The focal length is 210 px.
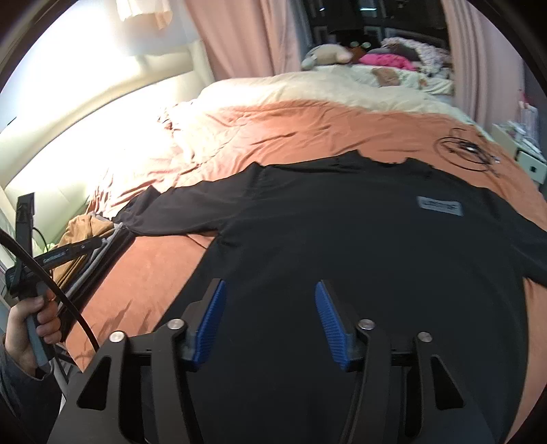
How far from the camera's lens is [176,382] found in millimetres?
45

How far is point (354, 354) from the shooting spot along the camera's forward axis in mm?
64

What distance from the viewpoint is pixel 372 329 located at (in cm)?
7.1

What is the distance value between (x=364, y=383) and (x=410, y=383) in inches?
0.98

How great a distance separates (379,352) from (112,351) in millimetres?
94

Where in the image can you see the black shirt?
(342, 239)

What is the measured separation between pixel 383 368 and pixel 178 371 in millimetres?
65

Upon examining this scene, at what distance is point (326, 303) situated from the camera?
0.313 ft

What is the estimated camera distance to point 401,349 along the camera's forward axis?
2.47 inches

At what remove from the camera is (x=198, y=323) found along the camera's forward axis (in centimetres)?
7.6

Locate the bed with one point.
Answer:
[273, 123]

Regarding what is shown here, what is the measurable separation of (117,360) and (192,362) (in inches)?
1.10

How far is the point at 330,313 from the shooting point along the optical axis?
0.287 feet

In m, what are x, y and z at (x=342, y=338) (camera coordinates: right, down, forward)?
(0.027, 0.042, 0.071)

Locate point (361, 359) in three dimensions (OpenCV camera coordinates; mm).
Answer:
(32, 47, 61)

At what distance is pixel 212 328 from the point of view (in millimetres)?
85
